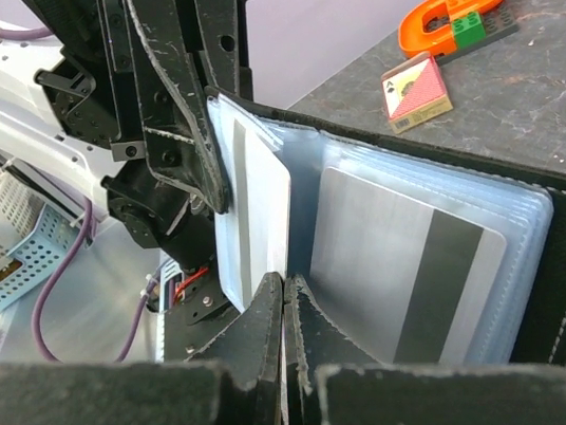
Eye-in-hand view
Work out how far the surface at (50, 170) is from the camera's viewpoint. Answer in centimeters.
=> 46.8 cm
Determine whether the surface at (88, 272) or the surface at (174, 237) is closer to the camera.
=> the surface at (174, 237)
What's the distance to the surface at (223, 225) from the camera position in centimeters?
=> 20.0 cm
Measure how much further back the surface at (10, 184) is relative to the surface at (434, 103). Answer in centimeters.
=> 27.6 cm
